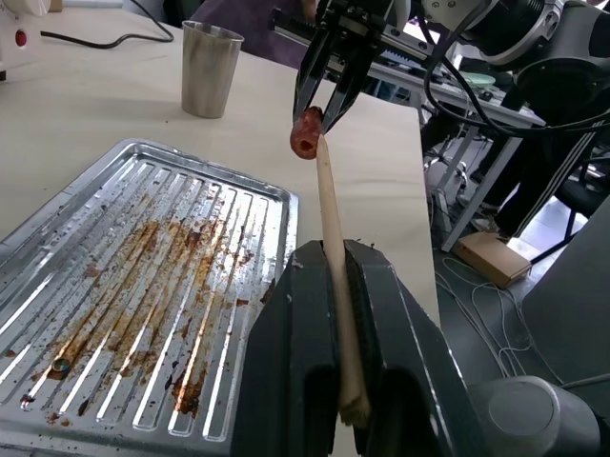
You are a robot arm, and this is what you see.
the surface at 82,420 distance to camera - 142 mm
estimated depth of the surface at 20,292 - 176 mm
farther from viewpoint the surface at 166,348 vs the surface at 392,271 - The surface at 166,348
the surface at 201,93 distance from lens - 428 mm
camera-to-surface at 452,19 distance - 276 mm
camera depth of the surface at 153,178 - 289 mm
